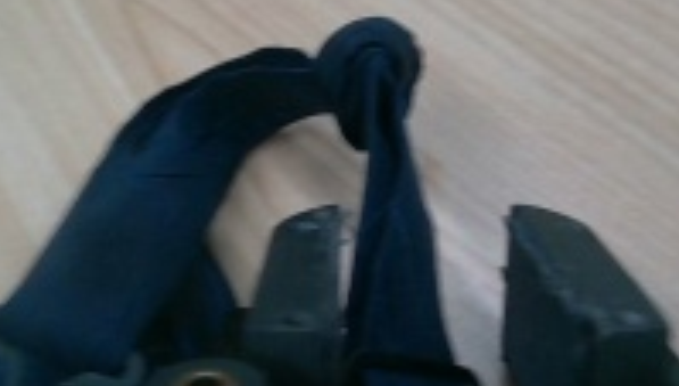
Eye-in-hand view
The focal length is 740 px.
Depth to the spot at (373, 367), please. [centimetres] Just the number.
8.3
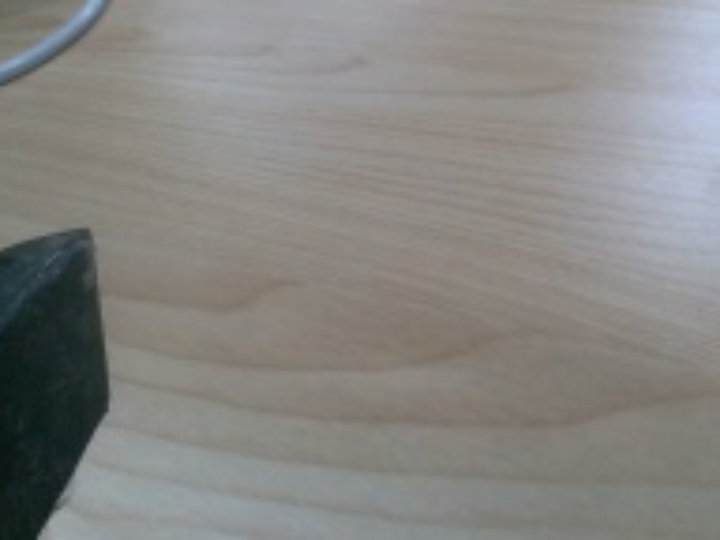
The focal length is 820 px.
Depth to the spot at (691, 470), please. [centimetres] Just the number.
15.4
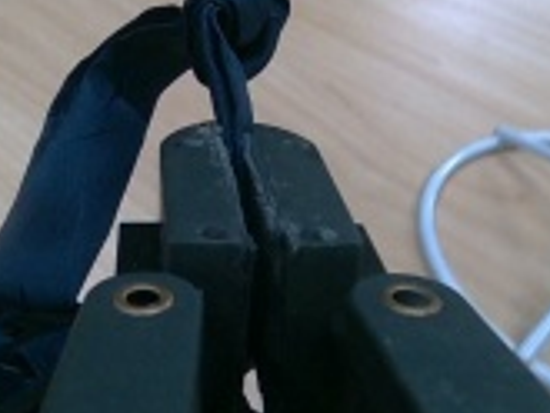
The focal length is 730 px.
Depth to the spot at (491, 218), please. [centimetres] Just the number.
28.6
